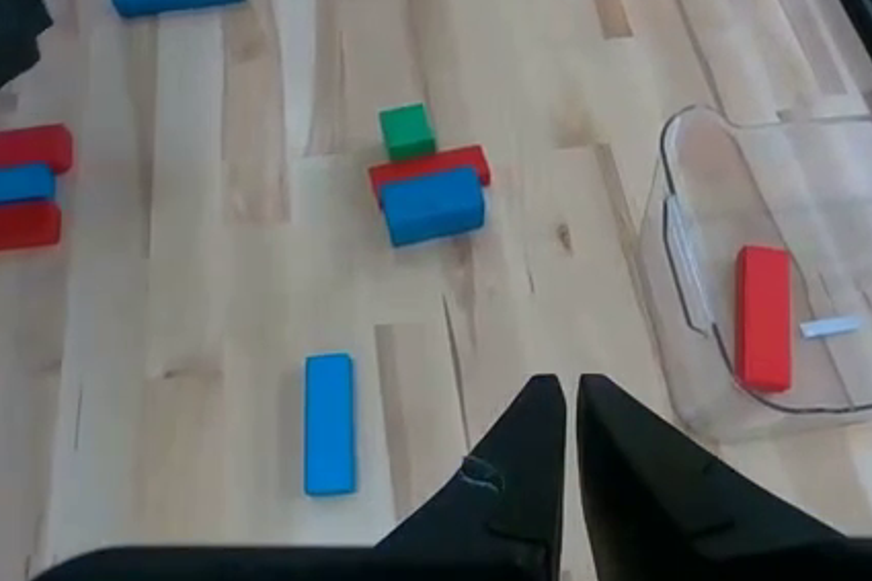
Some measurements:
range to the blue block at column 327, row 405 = 0.362 metres
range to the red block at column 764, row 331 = 0.394 metres
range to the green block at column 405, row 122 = 0.428 metres
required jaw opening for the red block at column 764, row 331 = 0.032 metres
